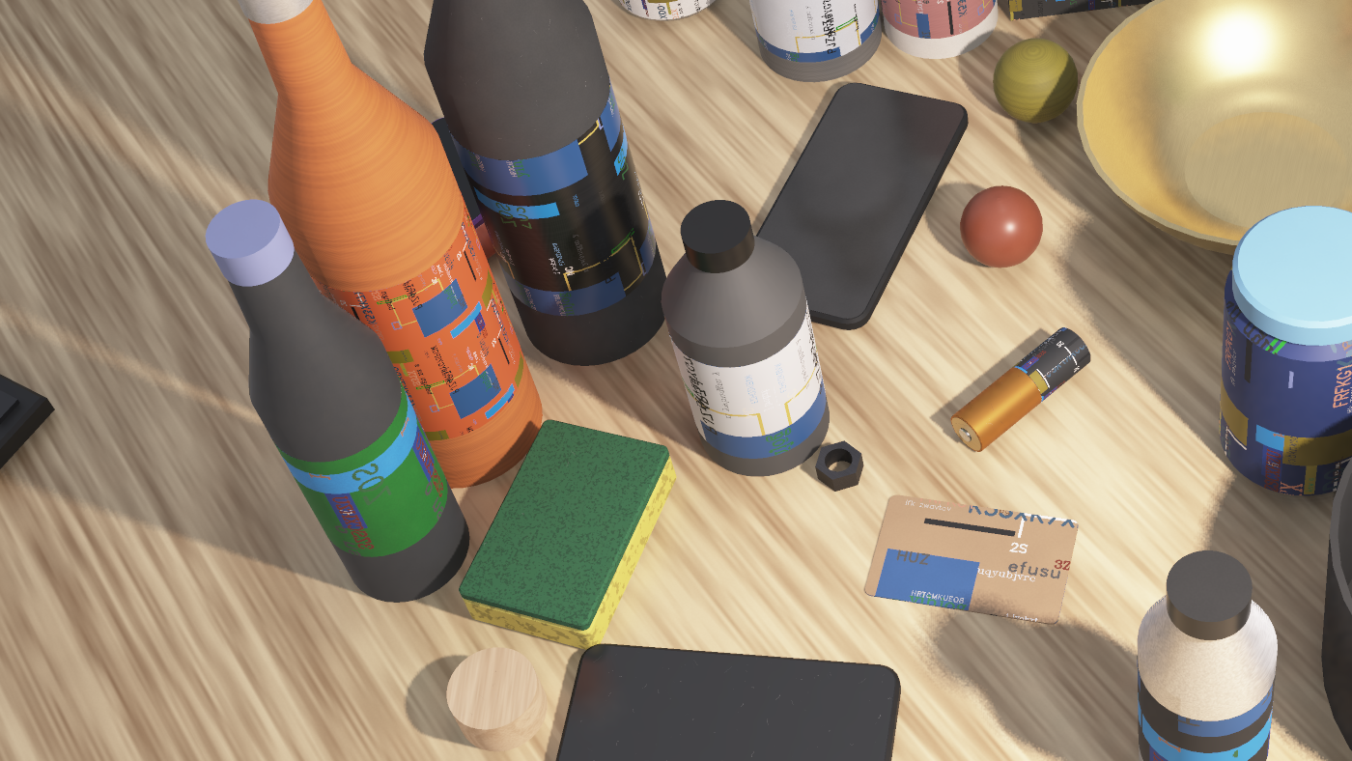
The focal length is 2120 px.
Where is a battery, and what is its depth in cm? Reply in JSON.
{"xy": [1021, 389], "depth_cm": 96.7}
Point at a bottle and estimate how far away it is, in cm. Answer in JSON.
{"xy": [339, 415], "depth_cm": 87.2}
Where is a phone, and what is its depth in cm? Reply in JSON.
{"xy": [861, 195], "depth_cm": 107.0}
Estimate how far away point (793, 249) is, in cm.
105.7
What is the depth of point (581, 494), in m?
0.968
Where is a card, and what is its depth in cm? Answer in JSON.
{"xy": [972, 559], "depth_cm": 93.9}
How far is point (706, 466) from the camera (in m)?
0.996
